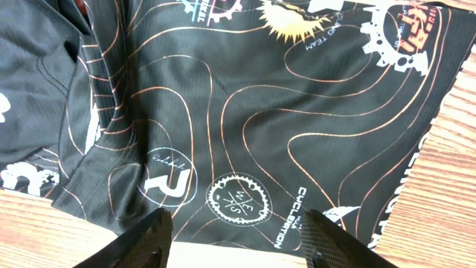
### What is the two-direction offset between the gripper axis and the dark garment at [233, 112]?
0.2 centimetres to the left and 2.1 centimetres up

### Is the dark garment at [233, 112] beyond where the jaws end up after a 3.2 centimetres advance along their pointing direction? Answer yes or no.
yes

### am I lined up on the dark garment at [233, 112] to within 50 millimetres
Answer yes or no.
yes

